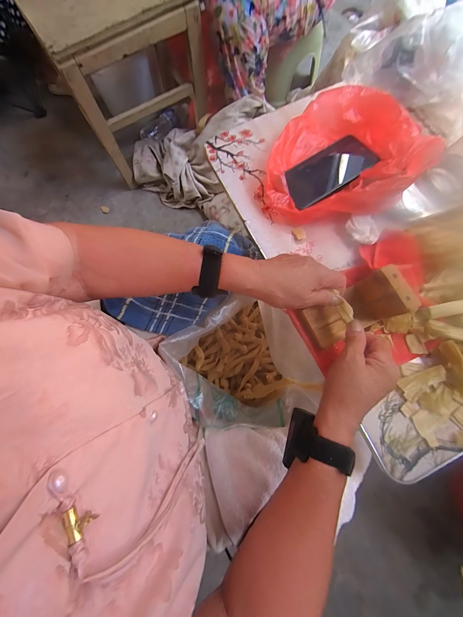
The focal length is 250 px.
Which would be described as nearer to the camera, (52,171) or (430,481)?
(430,481)

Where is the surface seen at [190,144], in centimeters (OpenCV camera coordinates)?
(-14.9, -58.9, 90.8)

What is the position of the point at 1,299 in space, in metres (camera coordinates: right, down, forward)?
(-0.164, -0.006, 0.180)

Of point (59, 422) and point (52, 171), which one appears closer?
point (59, 422)

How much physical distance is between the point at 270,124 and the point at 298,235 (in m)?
0.23

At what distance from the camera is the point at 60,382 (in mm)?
170

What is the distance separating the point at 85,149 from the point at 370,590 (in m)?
1.77

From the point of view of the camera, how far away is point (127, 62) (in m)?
0.87

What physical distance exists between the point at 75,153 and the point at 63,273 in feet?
3.43

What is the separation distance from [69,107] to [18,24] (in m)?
0.26

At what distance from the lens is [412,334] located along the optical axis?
14.02 inches

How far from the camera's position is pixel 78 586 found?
0.14m

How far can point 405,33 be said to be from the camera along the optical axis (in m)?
0.44

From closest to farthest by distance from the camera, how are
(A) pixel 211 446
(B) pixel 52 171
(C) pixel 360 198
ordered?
(C) pixel 360 198, (A) pixel 211 446, (B) pixel 52 171

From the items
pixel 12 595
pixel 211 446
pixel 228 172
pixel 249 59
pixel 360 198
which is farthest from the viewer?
pixel 249 59

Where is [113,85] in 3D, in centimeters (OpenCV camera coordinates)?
(-45.1, -85.0, 96.2)

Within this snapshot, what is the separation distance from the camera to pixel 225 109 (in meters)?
0.81

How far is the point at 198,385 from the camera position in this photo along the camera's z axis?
432 mm

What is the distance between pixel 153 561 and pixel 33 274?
9.21 inches

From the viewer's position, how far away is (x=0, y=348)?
14.8 cm

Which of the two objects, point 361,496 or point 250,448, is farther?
point 361,496

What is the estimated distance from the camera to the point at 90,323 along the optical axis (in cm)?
21.7

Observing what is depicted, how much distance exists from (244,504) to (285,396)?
7.83 inches
